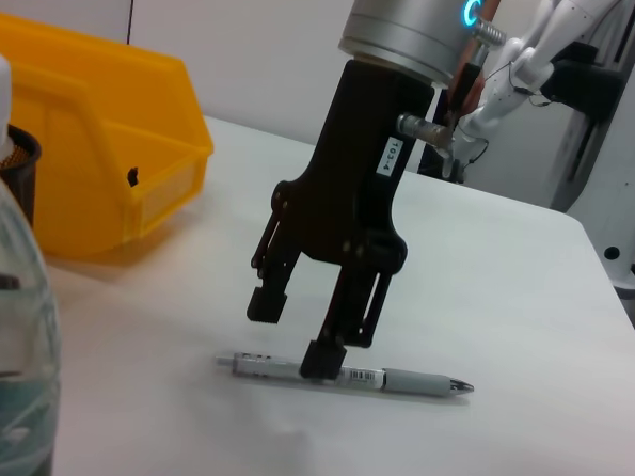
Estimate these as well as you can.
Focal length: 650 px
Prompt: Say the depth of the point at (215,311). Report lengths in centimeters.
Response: The depth is 40.6 centimeters.

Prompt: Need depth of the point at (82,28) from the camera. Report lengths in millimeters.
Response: 828 millimeters, roughly.

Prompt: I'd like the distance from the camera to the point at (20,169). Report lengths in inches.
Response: Its depth is about 11.1 inches.

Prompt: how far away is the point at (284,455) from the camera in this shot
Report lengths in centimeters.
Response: I'd estimate 30.4 centimeters.

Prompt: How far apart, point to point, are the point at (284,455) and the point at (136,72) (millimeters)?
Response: My estimate is 310 millimeters.

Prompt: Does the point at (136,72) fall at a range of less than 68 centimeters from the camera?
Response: yep

